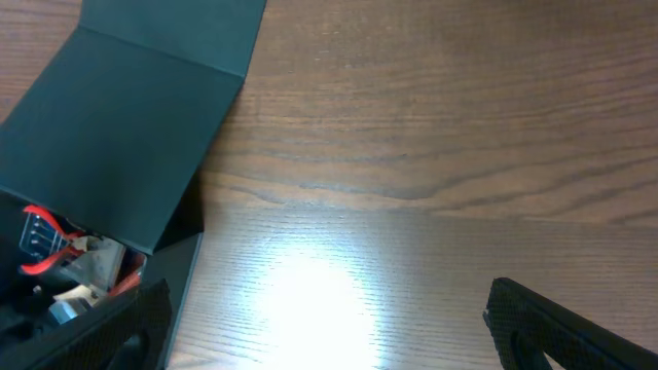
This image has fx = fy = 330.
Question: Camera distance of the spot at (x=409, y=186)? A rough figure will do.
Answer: Its depth is about 31 centimetres.

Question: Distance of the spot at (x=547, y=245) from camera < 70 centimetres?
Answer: yep

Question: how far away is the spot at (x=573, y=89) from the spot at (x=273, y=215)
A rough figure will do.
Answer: Looks like 28 centimetres.

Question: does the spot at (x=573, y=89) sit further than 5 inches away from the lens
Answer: yep

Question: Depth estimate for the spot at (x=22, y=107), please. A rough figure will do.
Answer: Roughly 32 centimetres from the viewpoint.

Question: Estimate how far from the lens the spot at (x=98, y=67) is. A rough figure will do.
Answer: The camera is 33 centimetres from the spot at (x=98, y=67).

